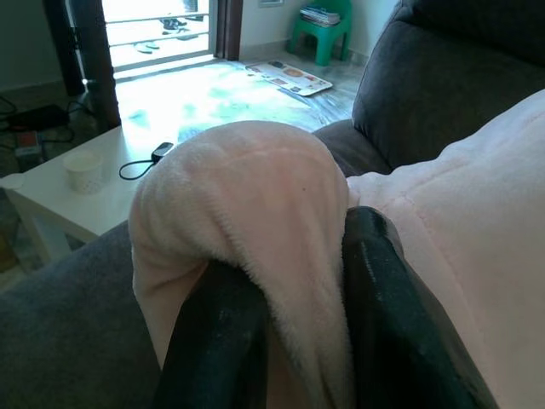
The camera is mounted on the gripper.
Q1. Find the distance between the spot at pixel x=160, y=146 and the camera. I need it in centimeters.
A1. 82.7 centimeters

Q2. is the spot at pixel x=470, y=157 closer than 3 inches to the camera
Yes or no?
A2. no

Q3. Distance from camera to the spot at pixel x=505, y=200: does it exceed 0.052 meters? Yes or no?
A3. yes

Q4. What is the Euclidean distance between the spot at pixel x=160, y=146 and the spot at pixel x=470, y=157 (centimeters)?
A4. 79.0 centimeters

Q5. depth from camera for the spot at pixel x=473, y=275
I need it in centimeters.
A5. 9.5 centimeters

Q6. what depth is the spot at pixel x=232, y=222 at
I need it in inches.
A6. 2.5 inches

